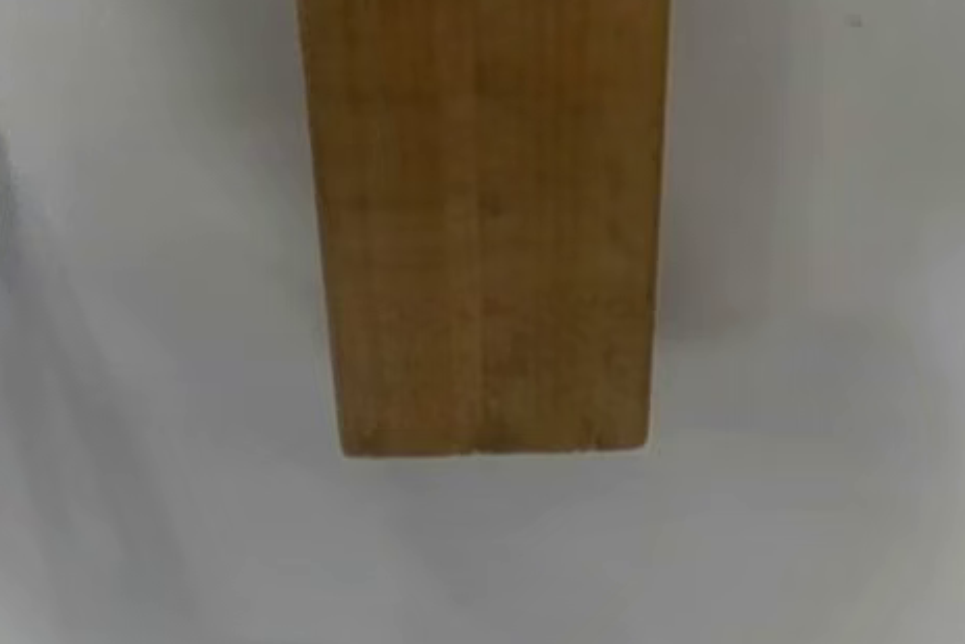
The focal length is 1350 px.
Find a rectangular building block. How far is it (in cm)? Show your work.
Pixel: (478, 111)
Edge pixels: (310, 121), (666, 106)
Apparent size = √((666 - 310)² + (121 - 106)²) = 356 px
True size ≈ 3.9 cm
Depth = focal length · true size / apparent size = 1350 · 3.9 / 356 = 14.8 cm
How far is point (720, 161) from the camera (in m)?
0.18
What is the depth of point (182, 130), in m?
0.18
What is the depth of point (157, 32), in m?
0.18
